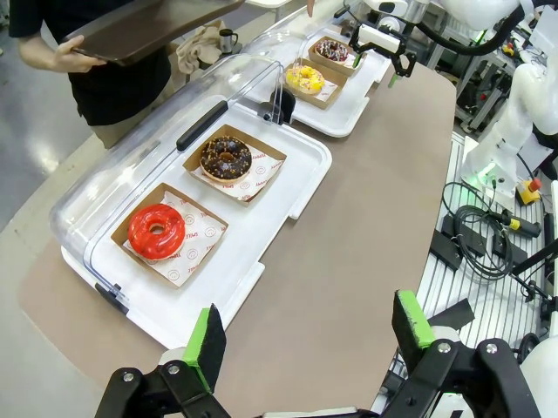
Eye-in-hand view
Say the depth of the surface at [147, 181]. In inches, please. Estimated at 13.4 inches.
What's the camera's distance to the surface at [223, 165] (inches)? 21.3 inches, roughly.
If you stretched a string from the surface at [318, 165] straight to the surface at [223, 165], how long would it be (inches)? roughly 7.0 inches
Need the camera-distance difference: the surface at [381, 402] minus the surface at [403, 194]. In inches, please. Depth difference is -4.0 inches.
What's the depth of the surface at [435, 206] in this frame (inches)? I'd say 24.0 inches.
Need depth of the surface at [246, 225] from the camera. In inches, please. Roughly 20.4 inches.
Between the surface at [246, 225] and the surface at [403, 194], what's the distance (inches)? Looks like 12.8 inches.
